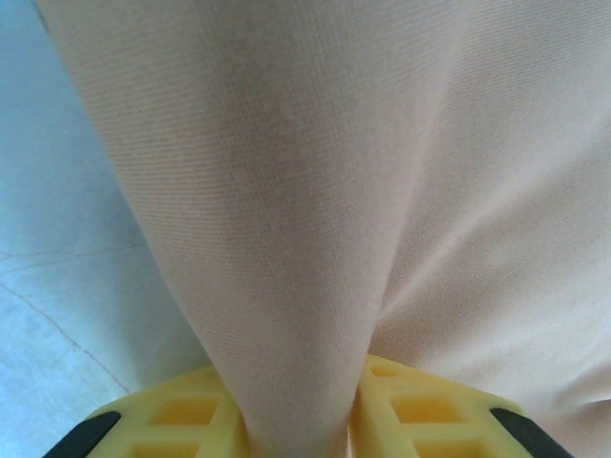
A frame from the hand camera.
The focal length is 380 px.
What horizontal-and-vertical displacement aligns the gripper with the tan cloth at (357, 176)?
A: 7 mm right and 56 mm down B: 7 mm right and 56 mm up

B

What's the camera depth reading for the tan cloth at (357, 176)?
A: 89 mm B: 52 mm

B

